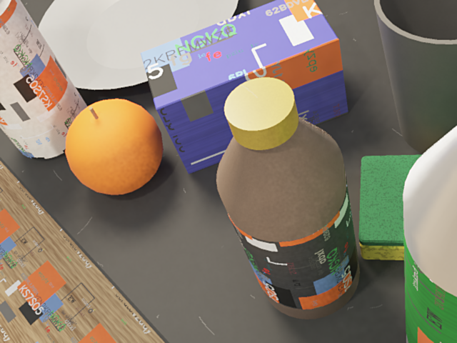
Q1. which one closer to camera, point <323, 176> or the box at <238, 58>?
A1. point <323, 176>

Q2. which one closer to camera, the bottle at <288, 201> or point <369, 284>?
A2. bottle at <288, 201>

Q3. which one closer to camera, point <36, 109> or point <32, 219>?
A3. point <36, 109>

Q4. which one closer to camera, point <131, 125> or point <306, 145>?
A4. point <306, 145>

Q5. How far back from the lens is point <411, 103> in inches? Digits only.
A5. 14.4

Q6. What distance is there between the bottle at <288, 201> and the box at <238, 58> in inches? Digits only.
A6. 6.3

